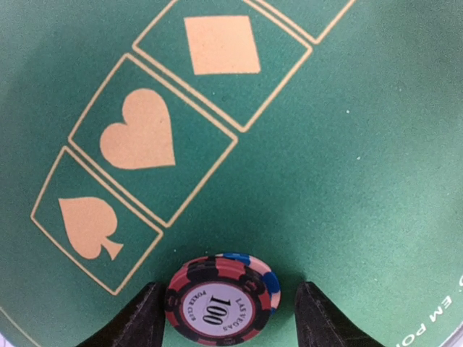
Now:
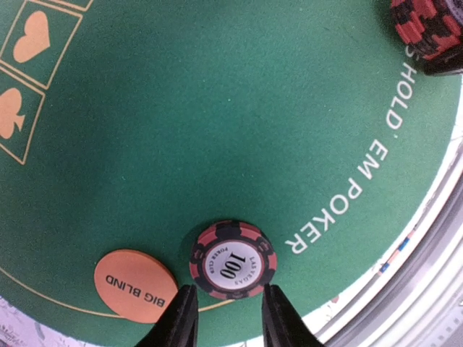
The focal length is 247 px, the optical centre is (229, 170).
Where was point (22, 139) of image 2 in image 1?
[115, 270]
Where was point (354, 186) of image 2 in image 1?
[421, 328]
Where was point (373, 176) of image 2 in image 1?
[436, 319]
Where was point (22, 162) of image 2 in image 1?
[114, 293]
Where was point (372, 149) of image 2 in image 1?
[443, 302]
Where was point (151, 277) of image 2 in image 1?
out of view
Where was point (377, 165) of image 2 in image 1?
[441, 312]
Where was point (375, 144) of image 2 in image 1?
[446, 299]
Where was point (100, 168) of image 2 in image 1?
hidden
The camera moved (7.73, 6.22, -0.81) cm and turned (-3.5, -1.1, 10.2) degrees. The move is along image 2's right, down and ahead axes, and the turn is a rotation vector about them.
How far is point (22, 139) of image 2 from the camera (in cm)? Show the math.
Same point in image 1: (115, 270)
Lens distortion: too large to triangulate
Estimated depth ≈ 10.4 cm
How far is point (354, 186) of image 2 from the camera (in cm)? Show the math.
Same point in image 1: (421, 328)
Lens distortion: too large to triangulate
Estimated depth ≈ 11.1 cm
